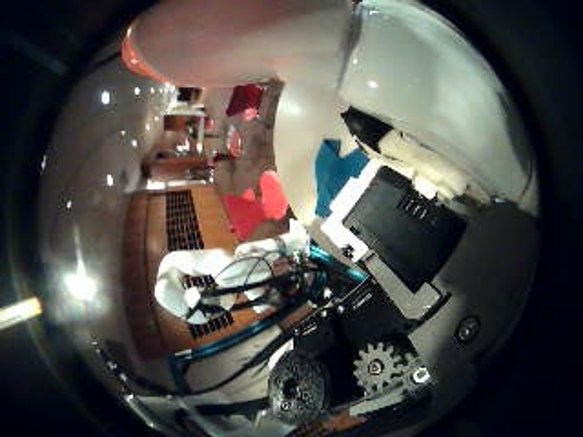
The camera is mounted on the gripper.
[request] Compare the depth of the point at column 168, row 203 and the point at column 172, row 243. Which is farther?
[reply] The point at column 168, row 203.
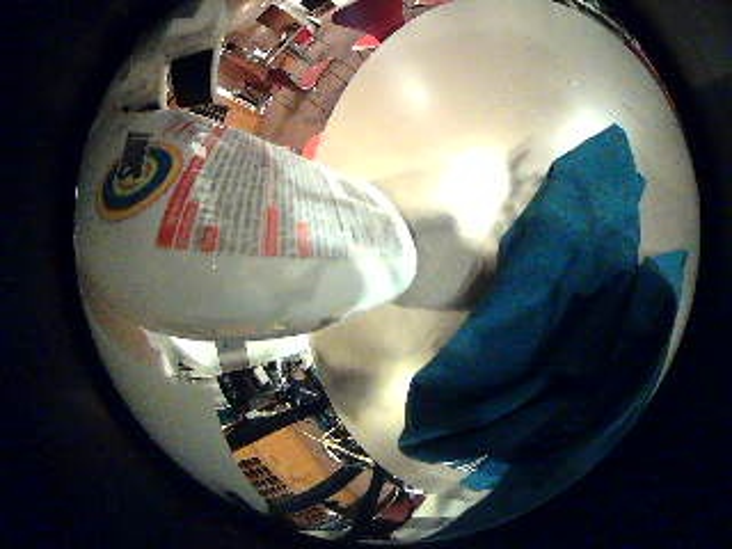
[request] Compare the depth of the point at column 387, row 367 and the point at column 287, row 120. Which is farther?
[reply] The point at column 287, row 120.
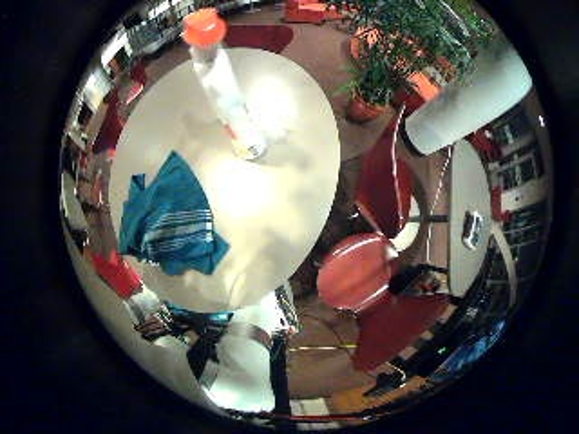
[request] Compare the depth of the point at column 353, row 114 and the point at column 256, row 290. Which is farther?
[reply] The point at column 353, row 114.
